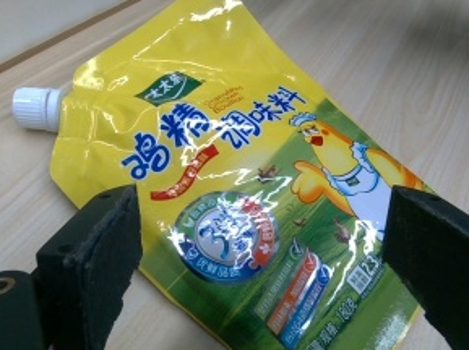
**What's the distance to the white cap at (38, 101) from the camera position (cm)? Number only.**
16.5

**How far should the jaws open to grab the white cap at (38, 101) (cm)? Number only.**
2.0

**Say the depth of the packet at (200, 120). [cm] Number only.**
17.5

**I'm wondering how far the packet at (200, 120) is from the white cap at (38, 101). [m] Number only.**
0.077

